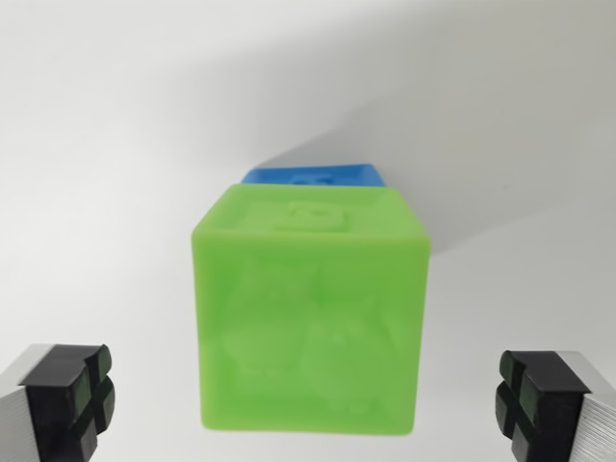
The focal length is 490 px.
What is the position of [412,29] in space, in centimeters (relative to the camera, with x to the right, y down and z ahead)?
(3.8, -8.0, 19.2)

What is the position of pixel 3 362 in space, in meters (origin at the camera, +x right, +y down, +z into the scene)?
(-0.151, 0.063, 0.237)

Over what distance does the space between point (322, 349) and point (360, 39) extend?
0.129 meters

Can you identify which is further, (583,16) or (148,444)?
(148,444)

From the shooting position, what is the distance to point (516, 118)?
0.663ft

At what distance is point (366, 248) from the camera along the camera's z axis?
0.370ft

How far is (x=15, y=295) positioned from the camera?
227 mm

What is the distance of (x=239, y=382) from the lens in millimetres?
121

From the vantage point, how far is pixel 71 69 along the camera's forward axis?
19.7 cm

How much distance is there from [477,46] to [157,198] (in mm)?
147

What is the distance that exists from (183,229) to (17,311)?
0.089 m

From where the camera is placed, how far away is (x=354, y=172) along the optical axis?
200 millimetres

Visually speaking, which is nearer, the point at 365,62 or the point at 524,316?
the point at 365,62

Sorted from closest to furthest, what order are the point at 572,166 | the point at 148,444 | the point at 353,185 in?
1. the point at 353,185
2. the point at 572,166
3. the point at 148,444

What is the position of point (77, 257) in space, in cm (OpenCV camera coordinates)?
(-10.7, 1.1, 22.1)

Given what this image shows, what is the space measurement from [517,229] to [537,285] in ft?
0.096

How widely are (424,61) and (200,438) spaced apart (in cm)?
20.8

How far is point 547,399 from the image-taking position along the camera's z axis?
0.295 feet

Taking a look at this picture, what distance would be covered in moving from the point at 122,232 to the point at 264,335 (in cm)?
12.6

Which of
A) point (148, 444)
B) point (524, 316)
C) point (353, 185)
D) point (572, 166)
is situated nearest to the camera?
point (353, 185)

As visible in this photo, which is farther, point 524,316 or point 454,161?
point 524,316

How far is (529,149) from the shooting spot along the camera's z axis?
206mm

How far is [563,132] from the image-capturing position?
0.204 m
